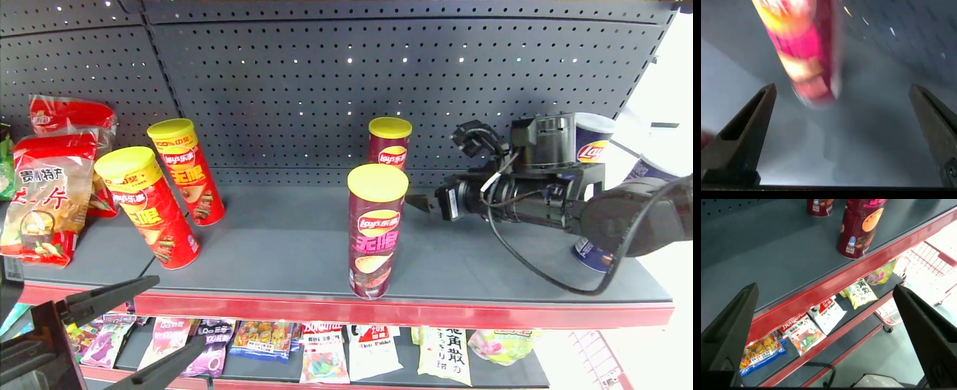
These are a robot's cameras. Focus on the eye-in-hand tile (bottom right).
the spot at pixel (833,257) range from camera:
35 centimeters
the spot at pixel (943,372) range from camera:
8 centimeters
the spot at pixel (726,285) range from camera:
29 centimeters
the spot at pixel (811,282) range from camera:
31 centimeters
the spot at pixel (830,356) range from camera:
105 centimeters
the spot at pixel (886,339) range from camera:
136 centimeters
